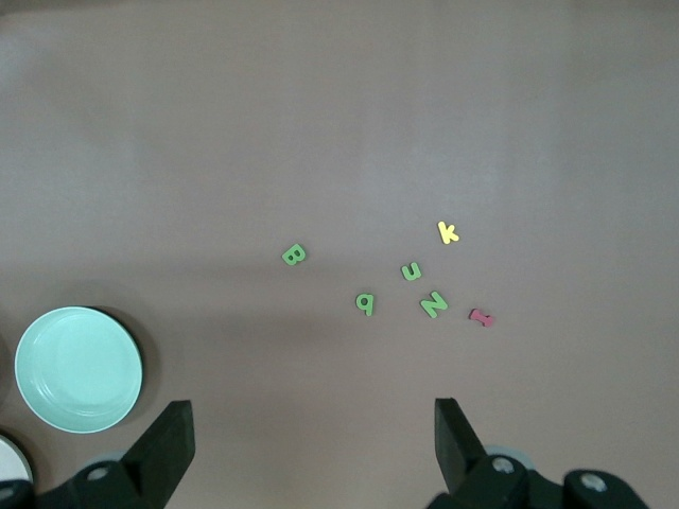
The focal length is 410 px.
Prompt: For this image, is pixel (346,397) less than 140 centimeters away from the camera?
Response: Yes

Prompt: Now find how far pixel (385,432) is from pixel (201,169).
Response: 489 millimeters

